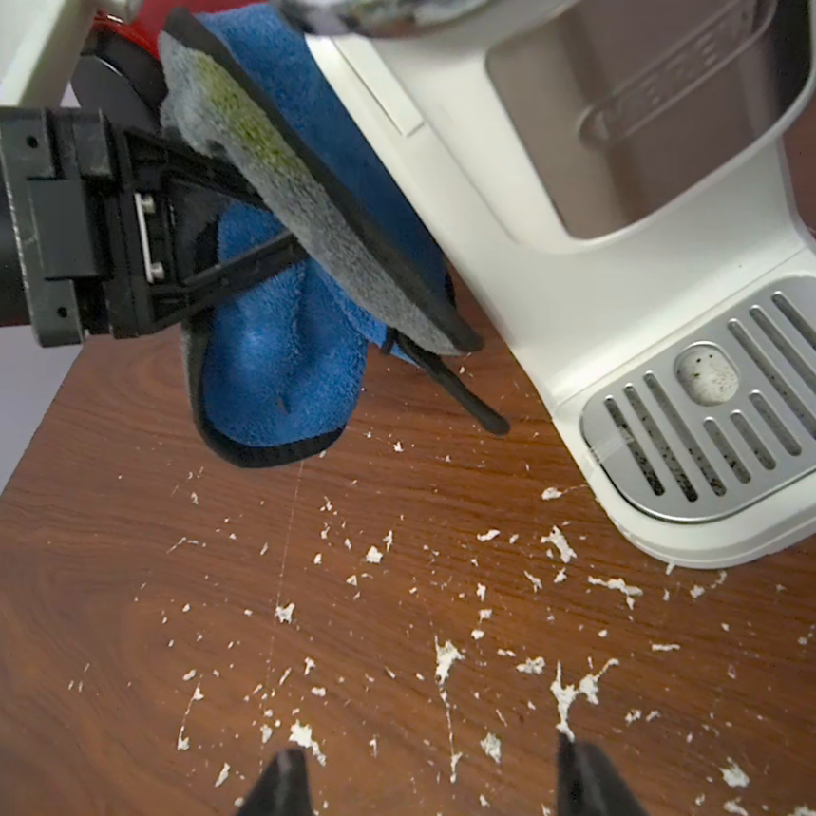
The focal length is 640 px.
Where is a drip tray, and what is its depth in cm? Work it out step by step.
Position in the image: (759, 396)
Endpoints: (693, 332), (785, 485)
Apparent size = √((785 − 693)² + (485 − 332)²) = 179 px
Real size ≈ 6.4 cm
Distance from the camera = focal length × real size ÷ apparent size = 640 × 6.4 ÷ 179 = 22.9 cm
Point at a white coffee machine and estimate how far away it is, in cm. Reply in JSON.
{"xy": [563, 16], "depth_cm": 12.0}
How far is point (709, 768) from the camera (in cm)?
21.3
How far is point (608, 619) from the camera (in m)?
0.25
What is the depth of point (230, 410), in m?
0.26
